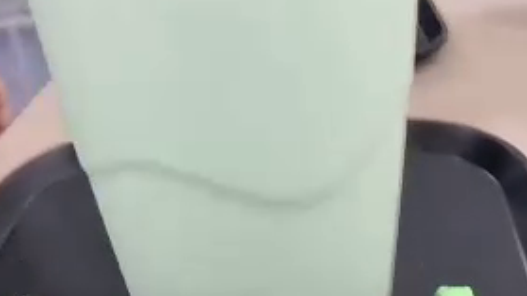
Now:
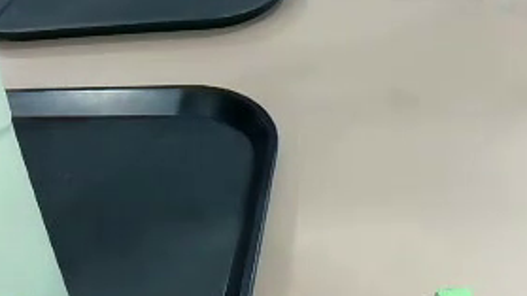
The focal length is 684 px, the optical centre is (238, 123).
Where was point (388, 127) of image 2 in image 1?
out of view
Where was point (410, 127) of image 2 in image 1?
out of view
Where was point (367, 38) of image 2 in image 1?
out of view
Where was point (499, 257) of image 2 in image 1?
out of view
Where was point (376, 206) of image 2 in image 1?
out of view
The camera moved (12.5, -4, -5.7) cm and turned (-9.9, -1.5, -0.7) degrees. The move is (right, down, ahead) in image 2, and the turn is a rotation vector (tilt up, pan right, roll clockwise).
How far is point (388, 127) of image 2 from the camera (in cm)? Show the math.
Same point in image 1: out of view, so can't triangulate
Estimated depth ≈ 37.9 cm
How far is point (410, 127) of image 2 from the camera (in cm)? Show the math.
Same point in image 1: out of view, so can't triangulate
Estimated depth ≈ 37.7 cm
